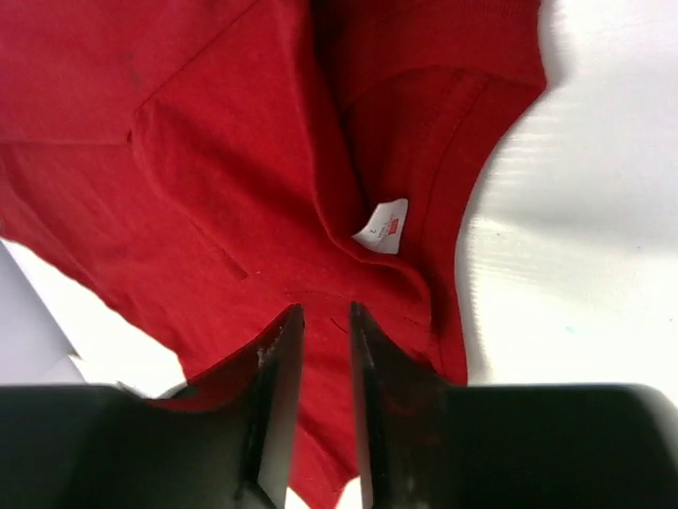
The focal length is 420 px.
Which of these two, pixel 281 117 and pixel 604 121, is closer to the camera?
pixel 604 121

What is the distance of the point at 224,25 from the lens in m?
0.178

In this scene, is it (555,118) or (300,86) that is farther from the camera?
(300,86)

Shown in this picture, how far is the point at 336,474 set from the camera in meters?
0.353

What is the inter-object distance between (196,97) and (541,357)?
0.668ft

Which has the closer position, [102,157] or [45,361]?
[102,157]

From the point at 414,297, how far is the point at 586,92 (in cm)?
9.9

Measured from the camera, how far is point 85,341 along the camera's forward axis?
2.205 ft

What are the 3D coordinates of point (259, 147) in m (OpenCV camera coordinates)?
(-0.039, -0.052, 0.199)

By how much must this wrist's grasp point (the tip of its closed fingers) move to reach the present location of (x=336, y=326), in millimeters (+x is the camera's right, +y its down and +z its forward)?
(2, 20, 92)

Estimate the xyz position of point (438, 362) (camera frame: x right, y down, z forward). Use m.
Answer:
(0.048, 0.051, 0.206)

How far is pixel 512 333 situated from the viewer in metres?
0.182

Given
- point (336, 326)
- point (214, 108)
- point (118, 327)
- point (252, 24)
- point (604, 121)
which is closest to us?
point (604, 121)

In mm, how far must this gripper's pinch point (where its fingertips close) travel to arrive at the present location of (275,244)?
59

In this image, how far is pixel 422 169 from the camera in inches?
6.37

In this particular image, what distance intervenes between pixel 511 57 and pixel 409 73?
0.113 ft

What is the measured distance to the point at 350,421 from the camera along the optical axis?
11.64 inches

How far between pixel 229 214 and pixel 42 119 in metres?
0.237

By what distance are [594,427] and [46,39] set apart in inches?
14.03

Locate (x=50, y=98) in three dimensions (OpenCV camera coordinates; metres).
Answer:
(-0.214, -0.118, 0.305)

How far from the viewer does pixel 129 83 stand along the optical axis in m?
0.239

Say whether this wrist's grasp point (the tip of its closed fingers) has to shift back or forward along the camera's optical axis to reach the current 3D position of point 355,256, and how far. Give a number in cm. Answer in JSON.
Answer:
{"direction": "forward", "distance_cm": 2.5}

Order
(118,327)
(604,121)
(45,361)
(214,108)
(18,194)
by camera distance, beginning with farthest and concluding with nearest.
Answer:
(45,361) → (118,327) → (18,194) → (214,108) → (604,121)

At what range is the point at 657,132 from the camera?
0.117 m

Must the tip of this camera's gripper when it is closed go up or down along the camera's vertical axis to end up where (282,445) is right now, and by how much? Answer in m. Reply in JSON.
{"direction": "down", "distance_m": 0.032}

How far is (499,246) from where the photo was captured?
164 millimetres

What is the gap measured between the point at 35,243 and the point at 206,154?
427mm
